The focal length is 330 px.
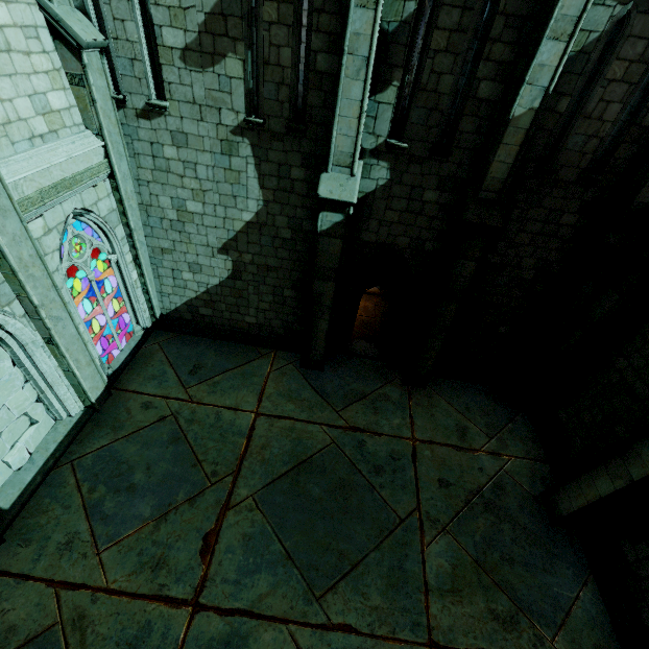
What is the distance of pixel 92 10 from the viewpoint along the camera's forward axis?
6.36 metres

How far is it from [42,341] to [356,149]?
752 cm

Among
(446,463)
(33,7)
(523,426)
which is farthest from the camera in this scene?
(523,426)

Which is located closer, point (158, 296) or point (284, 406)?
point (284, 406)

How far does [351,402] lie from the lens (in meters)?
9.58

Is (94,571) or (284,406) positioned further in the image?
(284,406)

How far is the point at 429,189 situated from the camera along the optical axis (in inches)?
301

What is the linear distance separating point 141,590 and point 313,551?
10.4ft

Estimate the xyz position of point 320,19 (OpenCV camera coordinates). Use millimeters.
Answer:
(-62, -5462, 6013)

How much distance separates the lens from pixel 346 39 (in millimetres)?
5770

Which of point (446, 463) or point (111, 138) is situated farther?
point (446, 463)

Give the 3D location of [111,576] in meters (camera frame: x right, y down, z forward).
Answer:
(-3.89, 4.60, 6.10)

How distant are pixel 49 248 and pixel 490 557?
11.0m

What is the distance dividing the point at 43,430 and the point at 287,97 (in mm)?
9072

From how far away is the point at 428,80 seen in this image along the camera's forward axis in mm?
6397

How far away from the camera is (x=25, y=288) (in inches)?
232

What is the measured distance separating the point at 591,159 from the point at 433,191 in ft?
10.3

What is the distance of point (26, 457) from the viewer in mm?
7292

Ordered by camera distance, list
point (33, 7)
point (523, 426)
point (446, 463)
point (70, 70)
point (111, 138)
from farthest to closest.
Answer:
point (523, 426) > point (446, 463) > point (111, 138) > point (70, 70) > point (33, 7)

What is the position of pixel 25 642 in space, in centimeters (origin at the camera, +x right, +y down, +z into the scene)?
(-480, 510, 538)

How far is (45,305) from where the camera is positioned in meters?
6.37

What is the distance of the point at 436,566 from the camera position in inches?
268

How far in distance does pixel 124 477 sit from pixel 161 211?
21.1 ft
